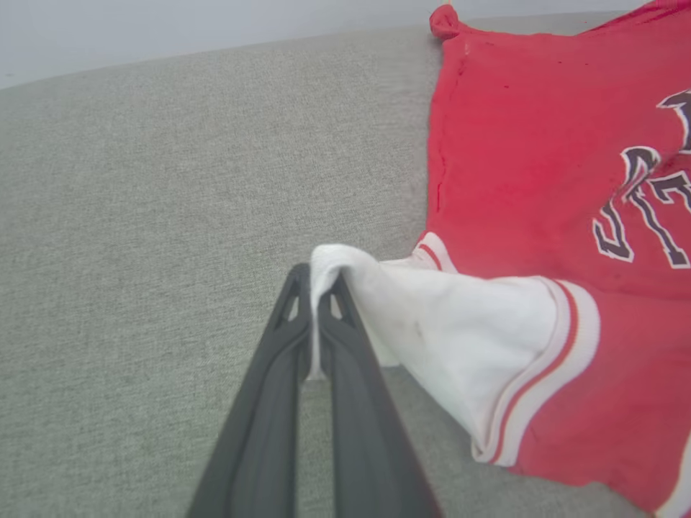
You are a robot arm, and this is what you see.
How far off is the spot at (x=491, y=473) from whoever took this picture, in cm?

~14.1 centimetres

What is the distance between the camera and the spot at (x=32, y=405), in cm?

~14.4 centimetres

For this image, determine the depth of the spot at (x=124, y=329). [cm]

~16.2 centimetres

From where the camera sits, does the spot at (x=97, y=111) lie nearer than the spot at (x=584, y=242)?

no

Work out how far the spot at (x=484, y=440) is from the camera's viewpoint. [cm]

~13.2 centimetres

